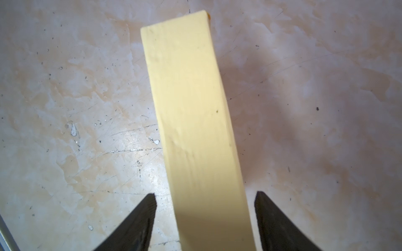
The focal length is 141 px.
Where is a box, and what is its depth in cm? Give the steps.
Pixel: (191, 108)
Opposite edges: (161, 143), (233, 129)
Size in the image = sqrt((233 - 161)^2 + (143 - 129)^2) = 73 px
True size ≈ 4.1 cm
Distance from the camera = focal length * true size / size in the image = 141 * 4.1 / 73 = 7.9 cm
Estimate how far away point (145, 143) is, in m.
0.187
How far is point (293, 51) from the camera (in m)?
0.175
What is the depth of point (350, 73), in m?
0.170
